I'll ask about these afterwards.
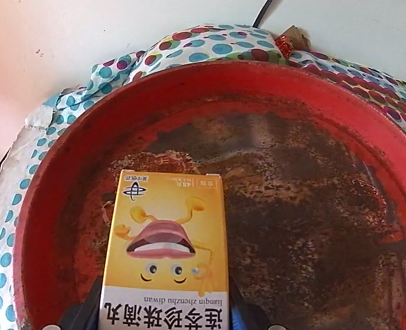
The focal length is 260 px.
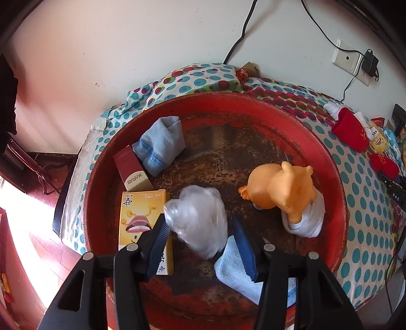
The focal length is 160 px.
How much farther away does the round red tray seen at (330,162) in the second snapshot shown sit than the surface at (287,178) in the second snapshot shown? 47 millimetres
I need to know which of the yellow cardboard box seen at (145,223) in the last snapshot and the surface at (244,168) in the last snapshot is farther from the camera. The surface at (244,168) in the last snapshot
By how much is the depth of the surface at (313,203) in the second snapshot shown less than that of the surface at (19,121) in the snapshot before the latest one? 488 millimetres
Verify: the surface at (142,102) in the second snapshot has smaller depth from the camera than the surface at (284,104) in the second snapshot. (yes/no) No
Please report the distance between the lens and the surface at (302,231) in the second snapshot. 127 millimetres
